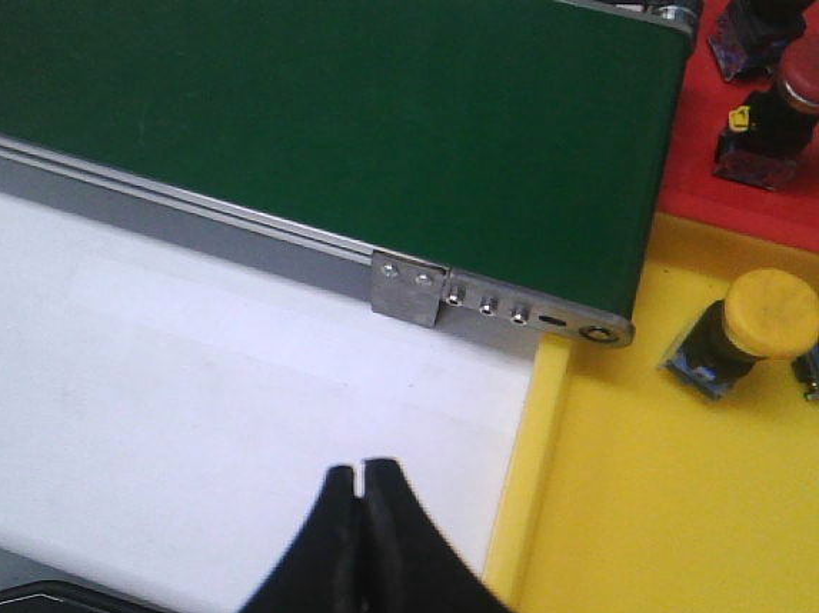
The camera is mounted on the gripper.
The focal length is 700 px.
gripper tip distance to the yellow button near 769,306: 235 mm
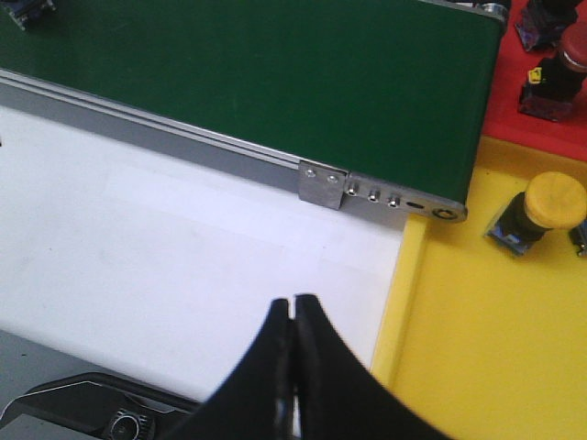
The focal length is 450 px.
gripper tip distance to the yellow tray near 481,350: 255 mm
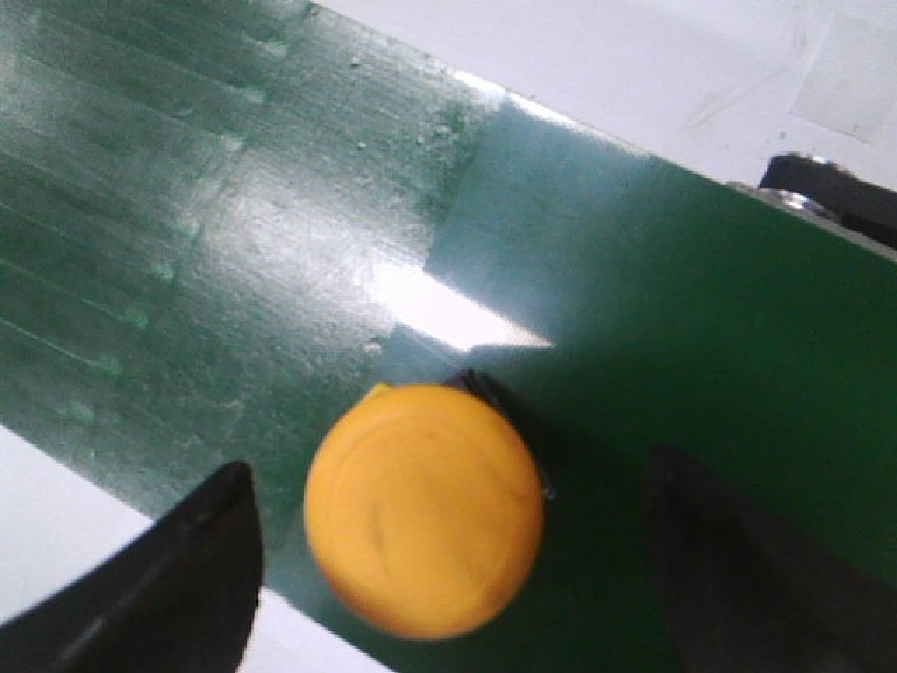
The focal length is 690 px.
gripper tip distance to the yellow button: 7 mm
